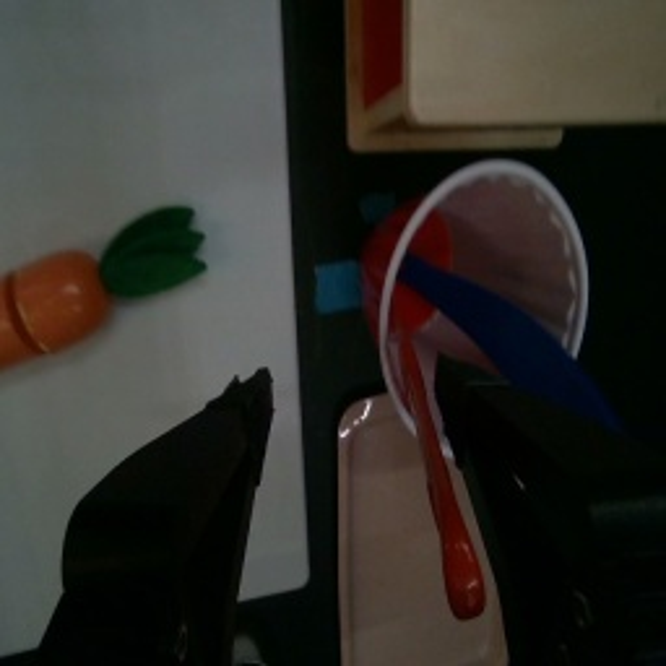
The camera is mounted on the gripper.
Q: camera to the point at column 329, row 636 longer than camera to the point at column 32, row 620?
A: Yes
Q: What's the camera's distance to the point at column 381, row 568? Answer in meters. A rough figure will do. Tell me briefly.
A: Somewhere near 0.32 m.
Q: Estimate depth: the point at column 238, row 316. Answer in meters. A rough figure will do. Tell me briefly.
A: I'd say 0.26 m.
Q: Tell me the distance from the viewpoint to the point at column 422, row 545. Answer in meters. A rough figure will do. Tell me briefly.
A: Around 0.32 m.
